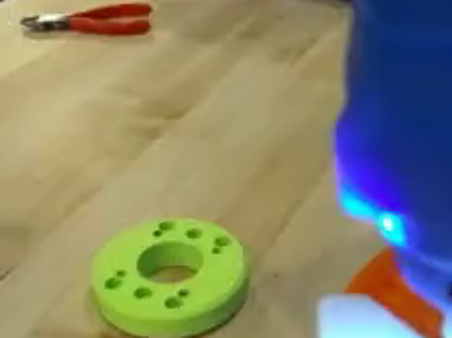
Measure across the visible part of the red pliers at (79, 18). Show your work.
Actual span ≈ 12.6 cm
Endpoints: (24, 18), (147, 18)
Apparent span = 147 − 24 = 123 px
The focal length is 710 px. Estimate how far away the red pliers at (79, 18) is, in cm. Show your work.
Distance from the camera = focal length × actual span / apparent span = 710 × 12.6 / 123 = 72.7 cm
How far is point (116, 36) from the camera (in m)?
0.726
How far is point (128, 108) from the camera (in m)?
0.602
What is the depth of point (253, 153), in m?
0.545
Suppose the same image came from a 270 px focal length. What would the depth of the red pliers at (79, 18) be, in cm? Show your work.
Distance from the camera = focal length × actual span / apparent span = 270 × 12.6 / 123 = 27.7 cm
